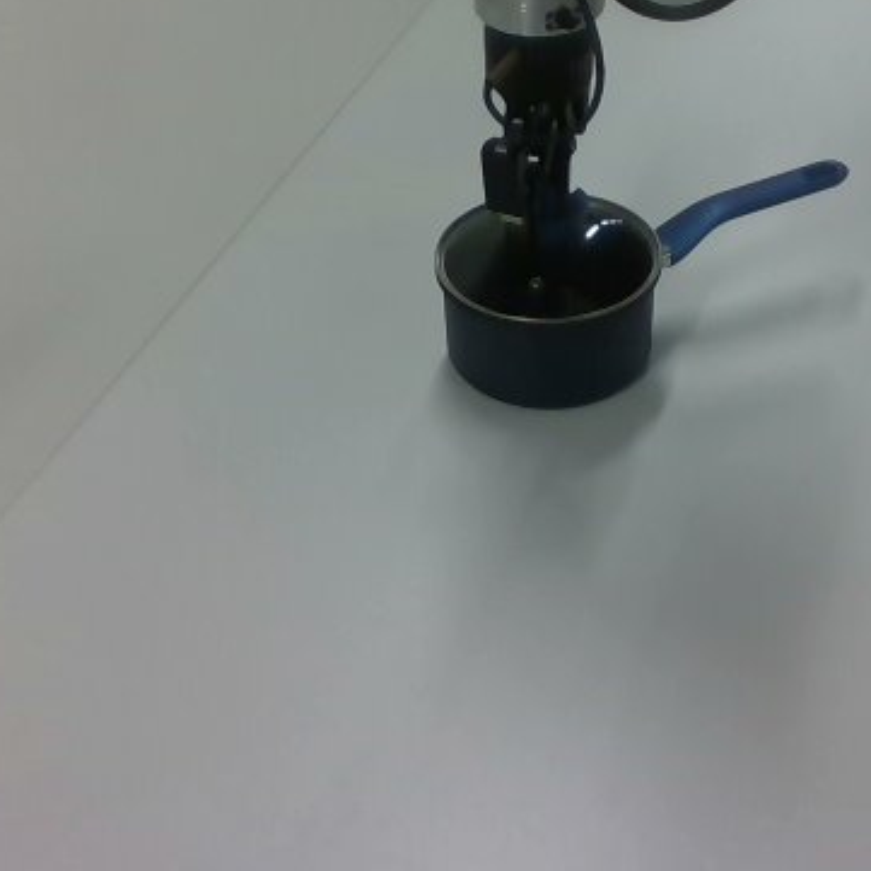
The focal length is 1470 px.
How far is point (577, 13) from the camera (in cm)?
94.1
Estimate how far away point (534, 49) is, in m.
0.958
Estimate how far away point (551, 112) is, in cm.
102.3
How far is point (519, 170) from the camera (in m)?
0.992
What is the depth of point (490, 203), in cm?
101.8
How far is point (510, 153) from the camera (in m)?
0.980
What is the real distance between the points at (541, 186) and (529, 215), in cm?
7.2
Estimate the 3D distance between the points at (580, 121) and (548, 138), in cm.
8.2
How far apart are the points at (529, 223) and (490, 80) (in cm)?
11.1
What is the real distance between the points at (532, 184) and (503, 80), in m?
0.081
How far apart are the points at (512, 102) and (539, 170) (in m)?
0.057
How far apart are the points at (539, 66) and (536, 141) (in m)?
0.064
